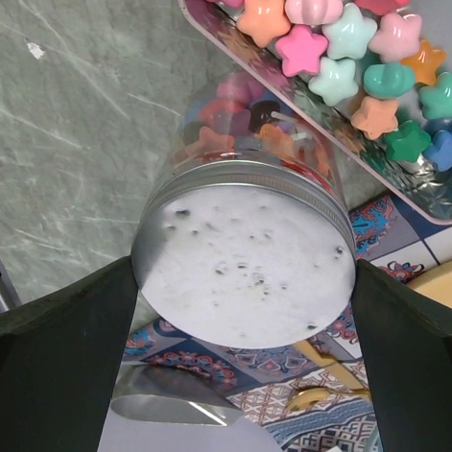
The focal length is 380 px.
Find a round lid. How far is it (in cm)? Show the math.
Pixel: (245, 267)
Edge pixels: (133, 265), (354, 265)
Apparent size = 354 - 133 = 221 px
Real size: about 8.0 cm
Distance from the camera = focal length * real size / apparent size = 380 * 8.0 / 221 = 13.8 cm
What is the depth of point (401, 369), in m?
0.094
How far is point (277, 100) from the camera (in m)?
0.171
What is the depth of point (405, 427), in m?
0.092
